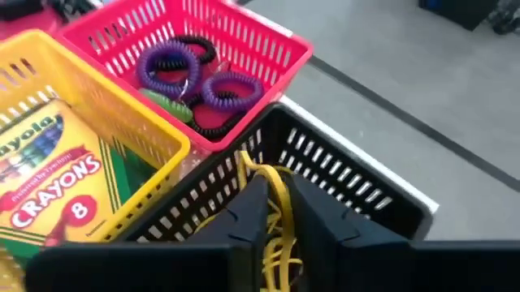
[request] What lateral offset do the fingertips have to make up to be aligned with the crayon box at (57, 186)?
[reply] left 12.6 cm
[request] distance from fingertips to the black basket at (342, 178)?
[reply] 7.6 cm
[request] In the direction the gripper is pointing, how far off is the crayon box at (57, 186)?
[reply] 3.7 cm
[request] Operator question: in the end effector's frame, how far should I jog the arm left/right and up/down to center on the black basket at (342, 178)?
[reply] right 4.3 cm, then down 2.5 cm
